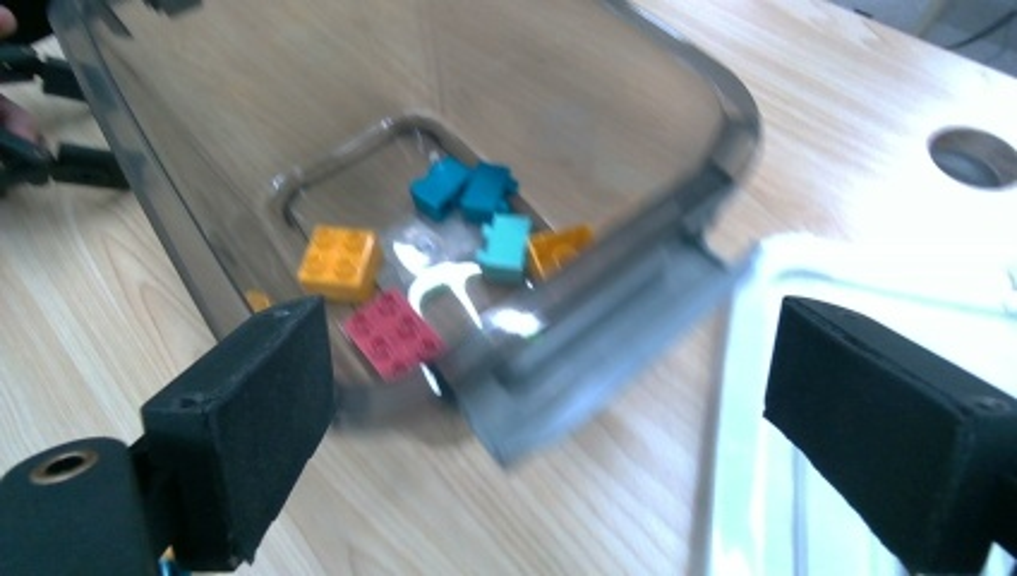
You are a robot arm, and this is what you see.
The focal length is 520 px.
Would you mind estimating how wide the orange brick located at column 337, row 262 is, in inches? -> roughly 1.4 inches
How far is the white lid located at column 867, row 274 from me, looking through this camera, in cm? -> roughly 26.0 centimetres
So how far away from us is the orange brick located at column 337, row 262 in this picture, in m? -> roughly 0.256 metres
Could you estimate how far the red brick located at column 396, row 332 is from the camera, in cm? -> roughly 24.6 centimetres
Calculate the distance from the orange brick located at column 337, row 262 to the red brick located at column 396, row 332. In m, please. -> roughly 0.047 metres
